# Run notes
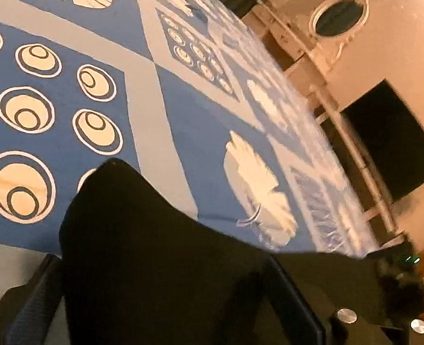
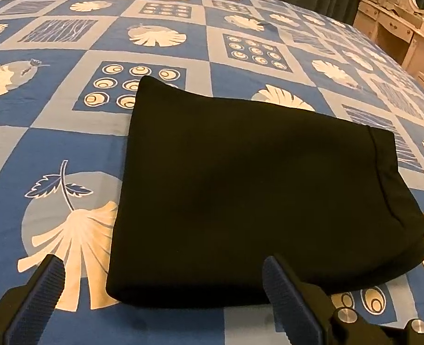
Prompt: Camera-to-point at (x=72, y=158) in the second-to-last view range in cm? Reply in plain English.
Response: From the lens, the point at (x=72, y=158) in the second-to-last view is about 14.6 centimetres away.

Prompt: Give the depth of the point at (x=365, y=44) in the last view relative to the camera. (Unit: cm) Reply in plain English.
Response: The range from the camera to the point at (x=365, y=44) in the last view is 117.1 centimetres.

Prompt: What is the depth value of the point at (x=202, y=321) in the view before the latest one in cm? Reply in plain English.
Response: Relative to the camera, the point at (x=202, y=321) in the view before the latest one sits at a depth of 9.9 centimetres.

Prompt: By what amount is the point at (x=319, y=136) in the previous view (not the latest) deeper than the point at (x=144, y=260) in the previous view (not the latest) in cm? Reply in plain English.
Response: Taking the point at (x=144, y=260) in the previous view (not the latest) as the reference, the point at (x=319, y=136) in the previous view (not the latest) is farther away by 95.1 centimetres.

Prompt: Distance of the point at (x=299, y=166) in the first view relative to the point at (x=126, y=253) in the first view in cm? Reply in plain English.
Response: Measured in 3D, the distance from the point at (x=126, y=253) in the first view to the point at (x=299, y=166) in the first view is 47.2 centimetres.

